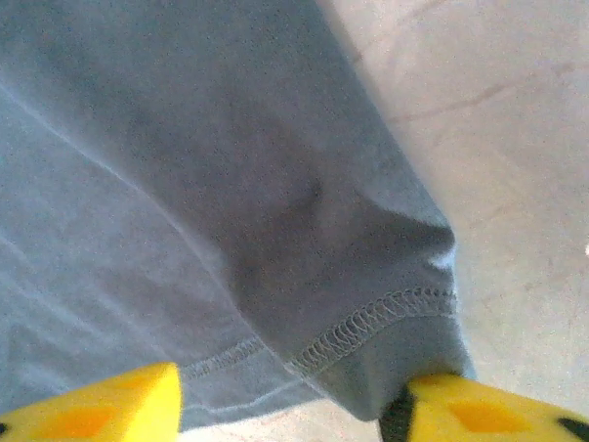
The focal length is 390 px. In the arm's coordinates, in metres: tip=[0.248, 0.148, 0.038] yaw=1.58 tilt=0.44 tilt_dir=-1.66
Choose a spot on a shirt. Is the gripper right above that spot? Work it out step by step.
Shirt: at (355, 323)
Going straight down, the gripper lands at: (288, 364)
Gap right in the picture ≈ 0.015 m
Gap up in the picture ≈ 0.015 m
Picture right, in the arm's axes = (cos(yaw), sin(yaw)) = (cos(1.58), sin(1.58)) = (-0.009, 1.000)
Picture up, in the arm's axes = (-sin(yaw), cos(yaw)) = (-1.000, -0.009)
Move = gap right × picture right + gap up × picture up = 0.015 × (-0.009, 1.000) + 0.015 × (-1.000, -0.009) = (-0.015, 0.015) m
Target = tip + move = (0.248, 0.148) + (-0.015, 0.015) = (0.233, 0.163) m
Length of the move = √((-0.015)² + 0.015²) = 0.021 m
Lined up (within 0.02 m)? 0.021 ≥ 0.02, so no
